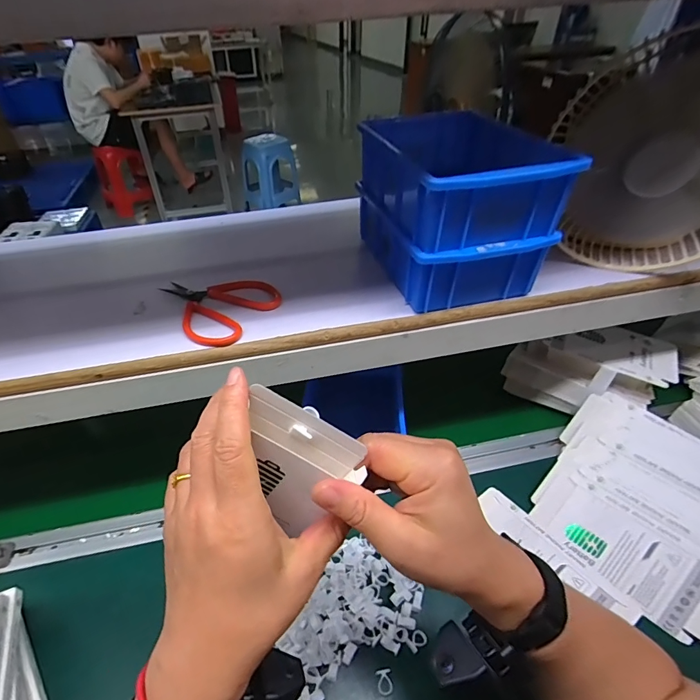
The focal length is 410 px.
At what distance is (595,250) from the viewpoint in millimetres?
488

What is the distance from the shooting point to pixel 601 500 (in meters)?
0.47

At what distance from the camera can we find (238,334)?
0.37 metres

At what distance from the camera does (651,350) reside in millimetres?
578

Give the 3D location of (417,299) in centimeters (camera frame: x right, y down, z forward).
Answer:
(6.0, -4.4, 39.5)

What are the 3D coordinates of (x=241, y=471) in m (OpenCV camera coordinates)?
(-0.055, 0.062, 0.196)

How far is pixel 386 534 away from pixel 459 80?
109.0 centimetres

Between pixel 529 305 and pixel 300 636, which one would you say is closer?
pixel 300 636

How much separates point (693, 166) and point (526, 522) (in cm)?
37.4

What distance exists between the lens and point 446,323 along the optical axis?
1.352 ft

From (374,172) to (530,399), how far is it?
387mm

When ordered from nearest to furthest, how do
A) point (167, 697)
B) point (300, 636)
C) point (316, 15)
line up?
point (167, 697)
point (316, 15)
point (300, 636)

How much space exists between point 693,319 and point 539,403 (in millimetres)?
225

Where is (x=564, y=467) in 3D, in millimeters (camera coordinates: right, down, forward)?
(247, 141, 496)

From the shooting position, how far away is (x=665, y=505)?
0.45 metres

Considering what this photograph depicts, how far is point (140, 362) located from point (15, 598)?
9.96 inches

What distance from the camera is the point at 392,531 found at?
216 millimetres

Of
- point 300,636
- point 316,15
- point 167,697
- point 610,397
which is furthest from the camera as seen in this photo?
point 610,397

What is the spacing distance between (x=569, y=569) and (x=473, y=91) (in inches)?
38.91

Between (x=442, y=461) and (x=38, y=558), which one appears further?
(x=38, y=558)

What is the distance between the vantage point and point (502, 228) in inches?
14.25

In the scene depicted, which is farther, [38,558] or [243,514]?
[38,558]

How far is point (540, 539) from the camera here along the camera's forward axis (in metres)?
0.45
